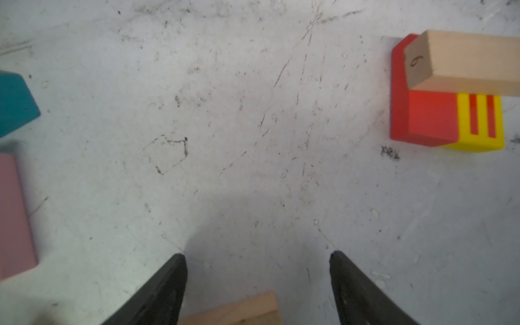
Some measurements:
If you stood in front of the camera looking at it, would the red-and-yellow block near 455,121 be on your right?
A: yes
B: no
B
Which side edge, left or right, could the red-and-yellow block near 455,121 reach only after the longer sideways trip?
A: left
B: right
A
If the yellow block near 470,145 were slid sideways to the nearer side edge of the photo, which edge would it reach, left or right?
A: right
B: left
A
